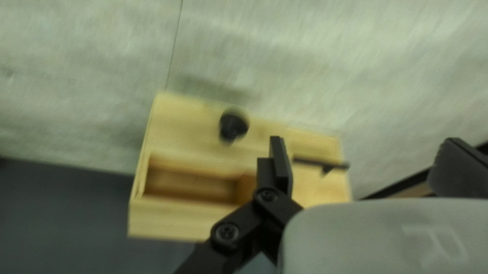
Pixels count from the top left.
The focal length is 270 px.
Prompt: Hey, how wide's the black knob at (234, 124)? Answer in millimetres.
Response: ~32 mm

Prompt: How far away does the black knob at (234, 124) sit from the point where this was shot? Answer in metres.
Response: ~0.272 m

